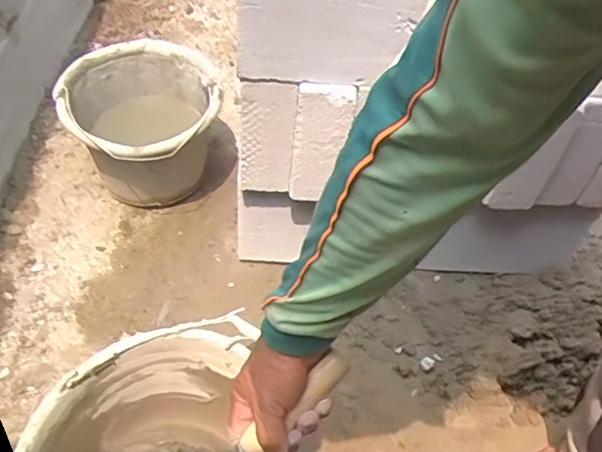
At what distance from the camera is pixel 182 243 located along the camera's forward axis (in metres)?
1.023

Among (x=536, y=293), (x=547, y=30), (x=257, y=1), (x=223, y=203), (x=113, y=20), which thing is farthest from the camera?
(x=113, y=20)

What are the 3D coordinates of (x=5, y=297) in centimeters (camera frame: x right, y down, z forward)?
(-49.4, 11.9, 93.7)

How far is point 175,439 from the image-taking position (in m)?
0.715

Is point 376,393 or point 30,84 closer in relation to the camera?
point 376,393

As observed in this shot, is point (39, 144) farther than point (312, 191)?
Yes

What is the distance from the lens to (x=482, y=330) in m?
0.893

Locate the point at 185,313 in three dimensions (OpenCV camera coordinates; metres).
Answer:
(-0.192, 0.147, 0.936)

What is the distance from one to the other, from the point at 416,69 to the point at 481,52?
1.97 inches

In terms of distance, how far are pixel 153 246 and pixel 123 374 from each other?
36.4cm

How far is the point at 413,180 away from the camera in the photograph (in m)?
0.365

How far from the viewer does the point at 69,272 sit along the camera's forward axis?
97.4 cm

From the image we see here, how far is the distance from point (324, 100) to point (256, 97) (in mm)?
86

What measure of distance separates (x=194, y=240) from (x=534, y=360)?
1.982 ft

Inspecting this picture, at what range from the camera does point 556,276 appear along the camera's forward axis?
1.011 metres

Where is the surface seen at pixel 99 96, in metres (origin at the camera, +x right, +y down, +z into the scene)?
(-0.380, -0.245, 1.060)

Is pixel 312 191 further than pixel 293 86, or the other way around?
pixel 312 191

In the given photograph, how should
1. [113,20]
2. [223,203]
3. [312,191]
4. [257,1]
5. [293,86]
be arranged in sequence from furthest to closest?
[113,20], [223,203], [312,191], [293,86], [257,1]

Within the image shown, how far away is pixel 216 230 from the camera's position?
3.440ft

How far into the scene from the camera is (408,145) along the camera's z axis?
34.9cm

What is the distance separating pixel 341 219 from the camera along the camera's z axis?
1.319 ft

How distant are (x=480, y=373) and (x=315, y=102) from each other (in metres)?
0.472

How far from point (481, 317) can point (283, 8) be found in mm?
590
